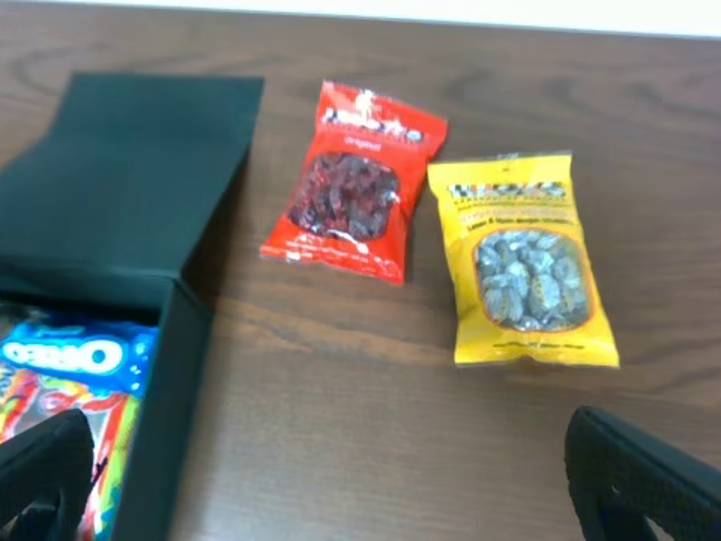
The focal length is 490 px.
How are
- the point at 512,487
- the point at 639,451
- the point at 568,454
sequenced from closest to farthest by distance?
the point at 639,451 < the point at 568,454 < the point at 512,487

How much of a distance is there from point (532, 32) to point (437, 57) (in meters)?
0.098

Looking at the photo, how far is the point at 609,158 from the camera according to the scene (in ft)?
1.405

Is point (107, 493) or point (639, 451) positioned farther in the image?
point (107, 493)

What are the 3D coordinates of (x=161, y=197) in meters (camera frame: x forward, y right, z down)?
(0.361, -0.152, -0.056)

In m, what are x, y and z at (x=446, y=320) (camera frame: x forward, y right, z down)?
(0.371, 0.064, 0.038)

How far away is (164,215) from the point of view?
343 mm

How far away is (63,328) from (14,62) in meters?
0.348

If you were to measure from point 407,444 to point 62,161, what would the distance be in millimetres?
363

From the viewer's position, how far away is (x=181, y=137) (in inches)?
17.09

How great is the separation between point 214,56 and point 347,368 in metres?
0.341

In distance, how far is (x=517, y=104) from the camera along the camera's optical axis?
45.2 centimetres

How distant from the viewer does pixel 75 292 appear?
31.9cm

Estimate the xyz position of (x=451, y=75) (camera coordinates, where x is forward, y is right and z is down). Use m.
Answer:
(0.465, 0.085, -0.184)

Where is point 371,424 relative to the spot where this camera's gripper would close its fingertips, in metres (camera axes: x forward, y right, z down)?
(0.247, 0.015, 0.073)

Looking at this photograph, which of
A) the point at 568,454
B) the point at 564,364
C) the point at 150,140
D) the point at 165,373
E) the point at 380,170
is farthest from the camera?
the point at 150,140

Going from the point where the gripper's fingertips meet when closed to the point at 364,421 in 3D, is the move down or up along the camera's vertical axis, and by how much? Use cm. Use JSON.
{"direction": "down", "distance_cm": 7.1}

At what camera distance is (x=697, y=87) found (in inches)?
18.03

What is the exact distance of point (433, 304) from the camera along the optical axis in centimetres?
37.6

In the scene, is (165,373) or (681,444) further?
(681,444)

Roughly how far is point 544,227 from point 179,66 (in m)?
0.374

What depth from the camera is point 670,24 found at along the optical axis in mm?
501

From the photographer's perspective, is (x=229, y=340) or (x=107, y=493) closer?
(x=107, y=493)

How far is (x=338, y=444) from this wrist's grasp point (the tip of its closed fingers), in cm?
25.6

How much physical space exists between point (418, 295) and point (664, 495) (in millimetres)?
309

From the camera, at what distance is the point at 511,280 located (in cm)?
35.0

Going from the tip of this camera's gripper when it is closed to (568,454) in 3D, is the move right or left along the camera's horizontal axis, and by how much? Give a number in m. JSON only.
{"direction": "right", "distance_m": 0.048}
